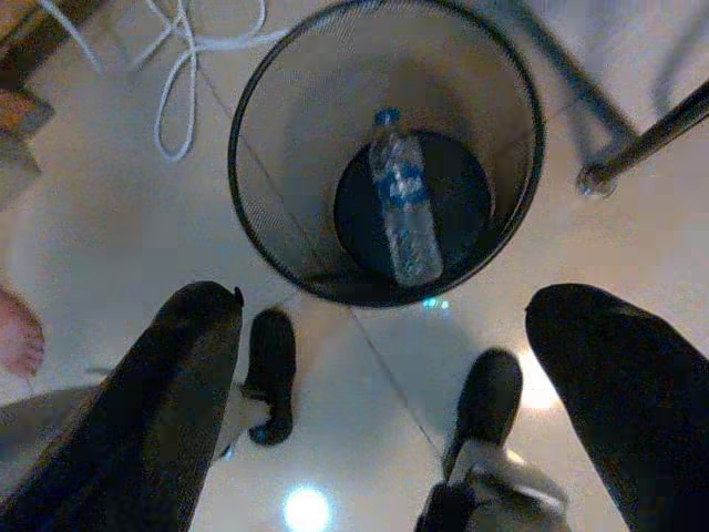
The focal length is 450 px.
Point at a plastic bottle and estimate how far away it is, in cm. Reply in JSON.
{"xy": [394, 150], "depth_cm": 49.2}
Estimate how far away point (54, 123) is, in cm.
73.8
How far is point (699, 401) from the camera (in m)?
0.060
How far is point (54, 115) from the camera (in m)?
0.737
